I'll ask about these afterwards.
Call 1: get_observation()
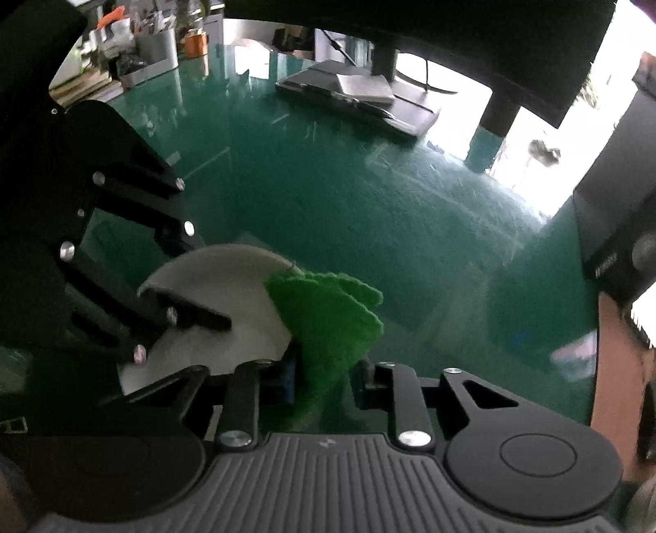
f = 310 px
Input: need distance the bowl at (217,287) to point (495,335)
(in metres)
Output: 0.206 metres
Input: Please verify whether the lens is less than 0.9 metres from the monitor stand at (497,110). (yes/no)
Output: yes
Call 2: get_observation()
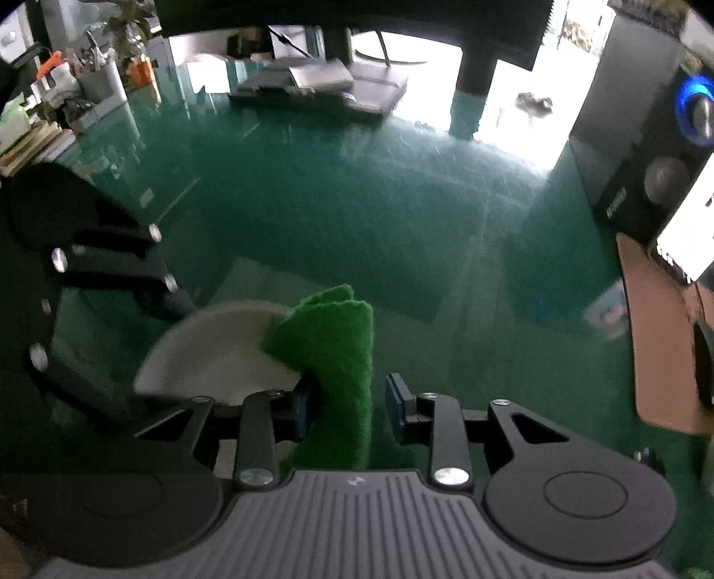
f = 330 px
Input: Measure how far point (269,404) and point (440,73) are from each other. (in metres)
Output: Straight line: 0.721 metres.
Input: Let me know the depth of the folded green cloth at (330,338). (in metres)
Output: The folded green cloth at (330,338) sits about 0.125 metres away.
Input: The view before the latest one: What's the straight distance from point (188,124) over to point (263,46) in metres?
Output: Roughly 1.453 metres in a straight line.
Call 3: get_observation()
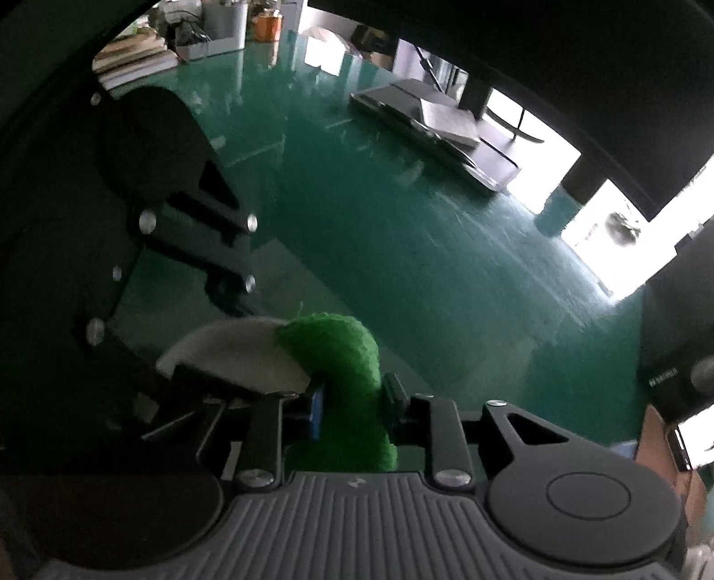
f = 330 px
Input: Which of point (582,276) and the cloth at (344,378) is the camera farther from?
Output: Point (582,276) is further.
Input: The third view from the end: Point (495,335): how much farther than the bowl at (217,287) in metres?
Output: Depth difference is 0.039 metres.
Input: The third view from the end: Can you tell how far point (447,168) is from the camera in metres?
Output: The camera is 0.318 metres from point (447,168).
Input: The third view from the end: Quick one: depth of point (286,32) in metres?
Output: About 1.388 metres.
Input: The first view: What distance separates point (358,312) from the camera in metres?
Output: Roughly 0.118 metres from the viewpoint.
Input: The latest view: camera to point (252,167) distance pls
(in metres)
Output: 0.282 metres from the camera.
